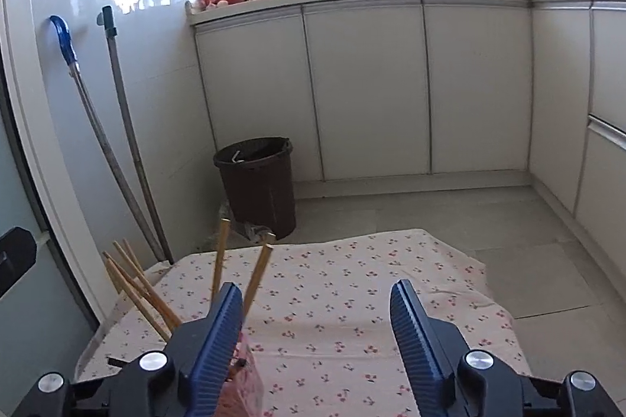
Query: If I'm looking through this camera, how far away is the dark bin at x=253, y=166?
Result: 1054 millimeters
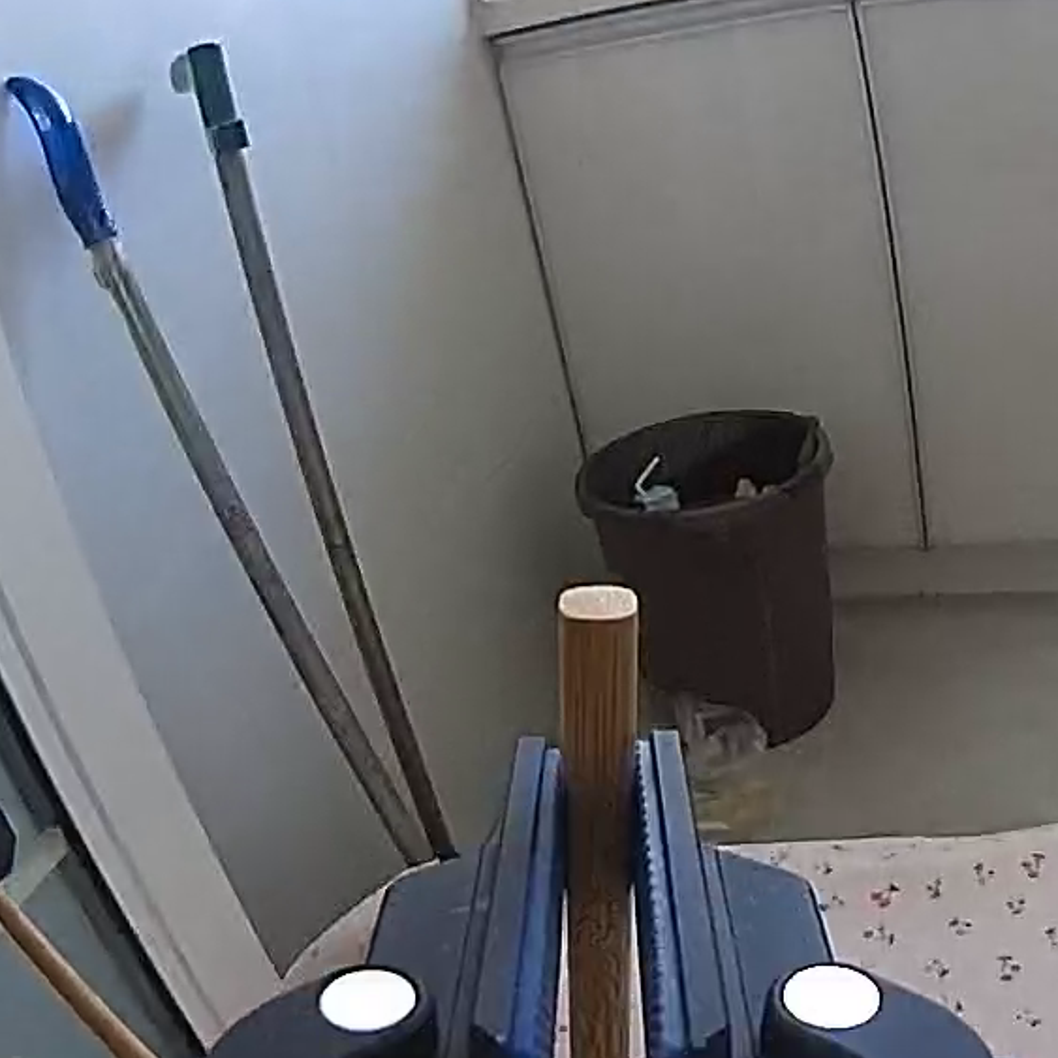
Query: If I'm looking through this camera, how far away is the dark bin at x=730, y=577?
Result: 1080 millimeters
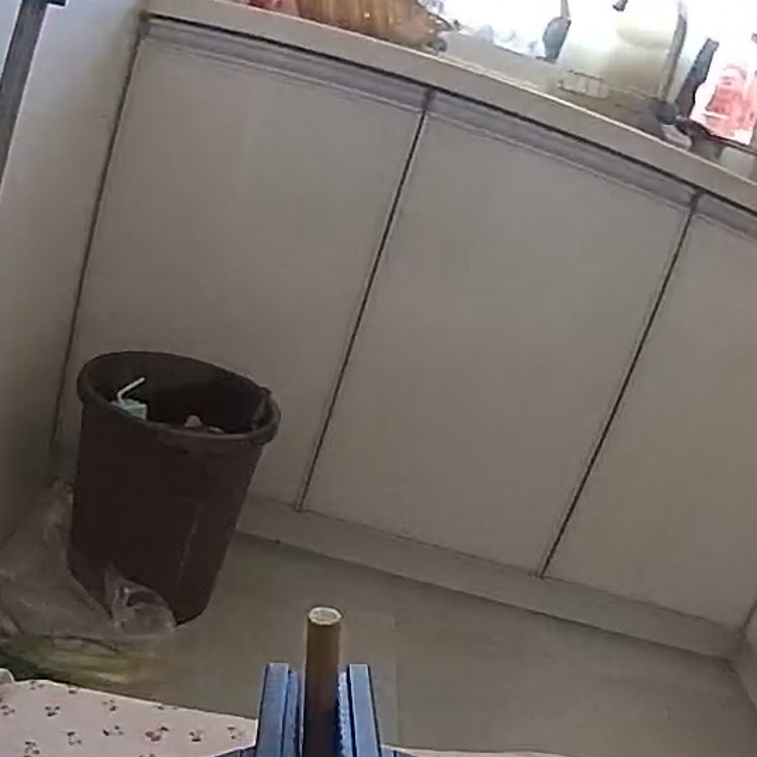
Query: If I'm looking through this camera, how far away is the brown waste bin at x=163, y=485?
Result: 1001 millimeters
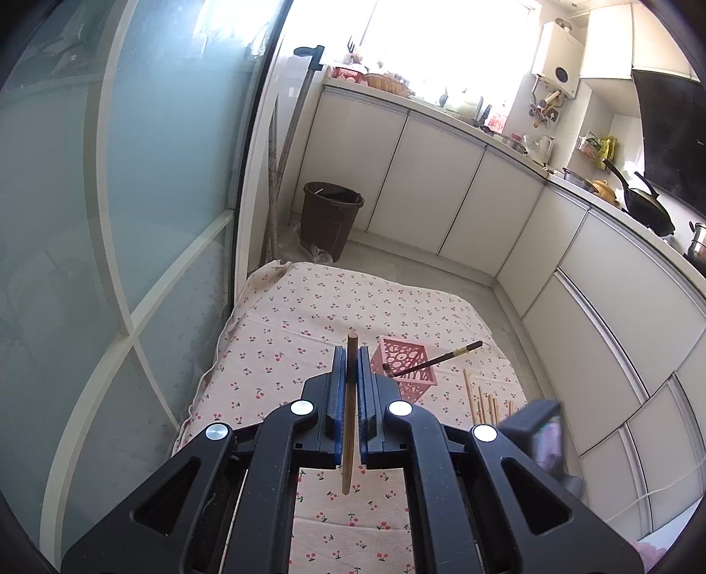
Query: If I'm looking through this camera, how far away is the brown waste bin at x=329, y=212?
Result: 1017 millimeters
